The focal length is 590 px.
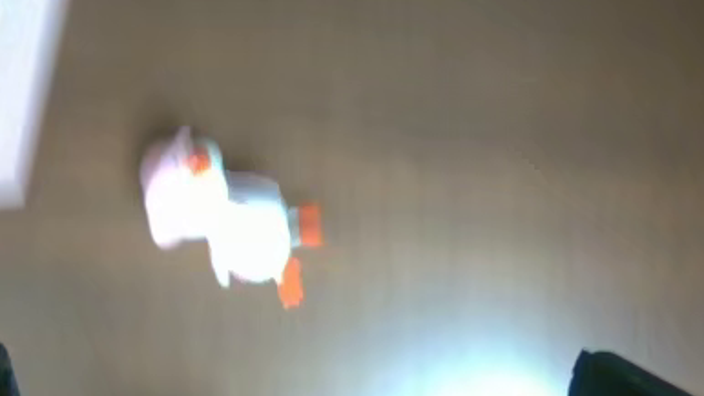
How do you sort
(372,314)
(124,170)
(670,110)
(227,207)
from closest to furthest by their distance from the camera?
(227,207) < (124,170) < (372,314) < (670,110)

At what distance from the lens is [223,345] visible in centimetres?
44.4

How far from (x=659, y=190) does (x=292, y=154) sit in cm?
29.4

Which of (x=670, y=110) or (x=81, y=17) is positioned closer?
(x=81, y=17)

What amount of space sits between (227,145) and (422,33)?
0.572 feet

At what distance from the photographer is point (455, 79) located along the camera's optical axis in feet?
1.53

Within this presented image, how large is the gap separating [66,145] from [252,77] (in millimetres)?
148

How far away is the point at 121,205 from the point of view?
43.0cm

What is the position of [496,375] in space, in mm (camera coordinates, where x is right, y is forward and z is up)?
(110, 476, -136)

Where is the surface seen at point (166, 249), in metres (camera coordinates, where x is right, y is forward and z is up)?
(-0.139, 0.436, -0.038)

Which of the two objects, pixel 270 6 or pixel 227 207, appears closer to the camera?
pixel 227 207

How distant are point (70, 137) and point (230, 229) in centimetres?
14.5

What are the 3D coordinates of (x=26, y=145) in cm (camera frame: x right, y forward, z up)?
(-23.6, 40.8, 3.8)

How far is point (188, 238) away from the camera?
0.44m

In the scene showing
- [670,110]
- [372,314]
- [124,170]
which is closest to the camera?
[124,170]

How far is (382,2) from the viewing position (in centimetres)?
45.6

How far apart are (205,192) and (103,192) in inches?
3.61

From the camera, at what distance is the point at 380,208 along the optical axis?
45.9 centimetres

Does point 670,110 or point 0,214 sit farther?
point 670,110

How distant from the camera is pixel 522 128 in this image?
0.47m

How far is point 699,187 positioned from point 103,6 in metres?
0.49

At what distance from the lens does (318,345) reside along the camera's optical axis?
0.46 metres

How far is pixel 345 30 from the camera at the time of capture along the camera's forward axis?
1.484 feet
